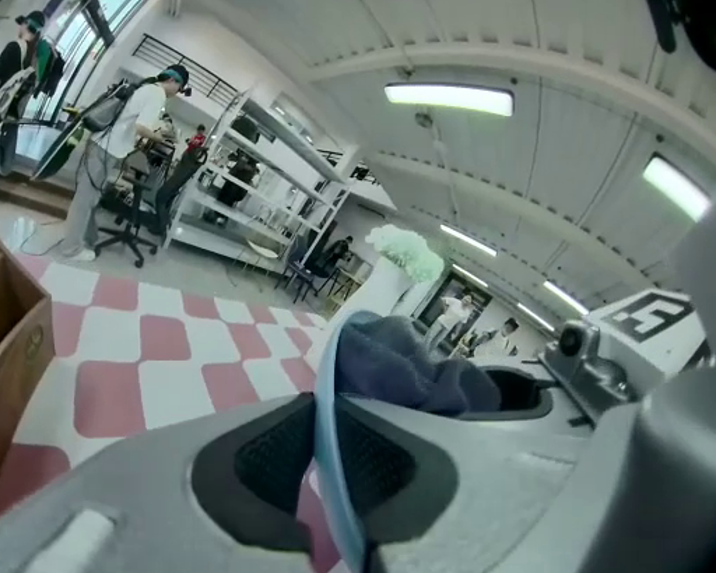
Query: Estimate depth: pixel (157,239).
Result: 161.1 centimeters
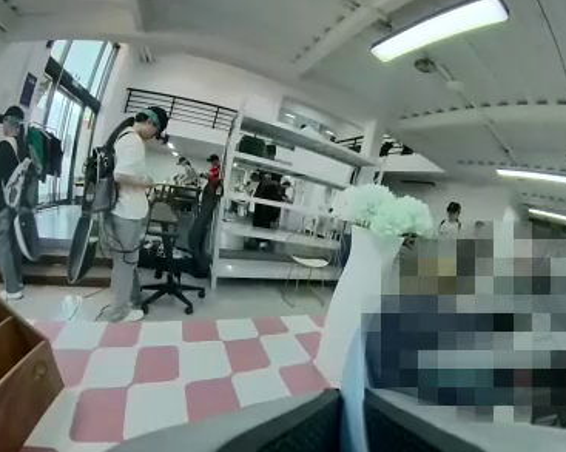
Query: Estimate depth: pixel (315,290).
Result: 292.6 centimeters
